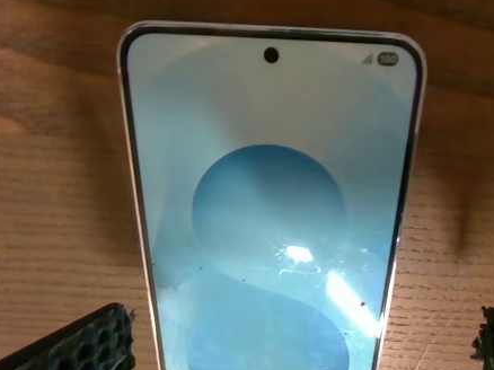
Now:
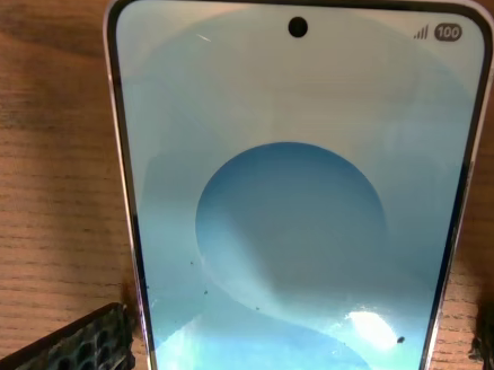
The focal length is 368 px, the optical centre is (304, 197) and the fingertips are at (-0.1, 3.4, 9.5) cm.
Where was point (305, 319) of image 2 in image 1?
[282, 288]
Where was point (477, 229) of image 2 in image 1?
[424, 213]
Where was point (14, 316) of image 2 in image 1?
[37, 293]
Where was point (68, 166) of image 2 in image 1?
[86, 165]
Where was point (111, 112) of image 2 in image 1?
[122, 120]
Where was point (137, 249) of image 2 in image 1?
[144, 233]
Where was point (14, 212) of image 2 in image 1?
[37, 204]
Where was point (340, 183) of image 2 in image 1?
[308, 177]
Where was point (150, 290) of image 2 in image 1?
[155, 267]
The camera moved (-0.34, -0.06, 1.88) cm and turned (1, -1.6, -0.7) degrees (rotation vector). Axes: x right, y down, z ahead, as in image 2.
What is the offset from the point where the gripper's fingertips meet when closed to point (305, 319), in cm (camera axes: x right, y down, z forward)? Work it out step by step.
In image 1: (282, 288)
Lens distortion: small
Without the rotation = (282, 288) rotated by (-1, 1.6, 0.7) degrees = (291, 295)
Parallax in y = 295 - 319 = -24 px
Pixels from centre = 295 - 197 = 98 px
Depth = (focal length * move down - pixels from centre * move ahead) / parallax = (368 * (-0.06) - 98 * 1.88) / (-24) = (-22.08 - 184.24) / (-24) = -206.32 / (-24) = 8.6 cm
Right of the camera = (x - centre x) * depth / focal length = (305 - 304) * 8.6 / 368 = 0.0 cm
Down from the camera = (y - centre y) * depth / focal length = (319 - 197) * 8.6 / 368 = 2.9 cm
From the fingertips = (right, down, depth) - fingertips = (0.0, 2.9, 8.6) - (-0.1, 3.4, 9.5) = (0.1, -0.5, -0.9) cm
Between the fingers? yes
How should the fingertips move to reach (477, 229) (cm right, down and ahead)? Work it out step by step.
In image 1: (424, 213)
Lens distortion: small
Without the rotation = (424, 213) rotated by (-1, 1.6, 0.7) degrees = (435, 221)
Parallax in x = 435 - 477 = -42 px
Pixels from centre = 435 - 304 = 131 px
Depth = (focal length * move right - pixels from centre * move ahead) / parallax = (368 * (-0.34) - 131 * 1.88) / (-42) = (-125.12 - 246.28) / (-42) = -371.4 / (-42) = 8.8 cm
Right of the camera = (x - centre x) * depth / focal length = (477 - 304) * 8.8 / 368 = 4.1 cm
Down from the camera = (y - centre y) * depth / focal length = (229 - 197) * 8.8 / 368 = 0.8 cm
From the fingertips = (right, down, depth) - fingertips = (4.1, 0.8, 8.8) - (-0.1, 3.4, 9.5) = (4.2, -2.6, -0.7) cm
Between the fingers? no
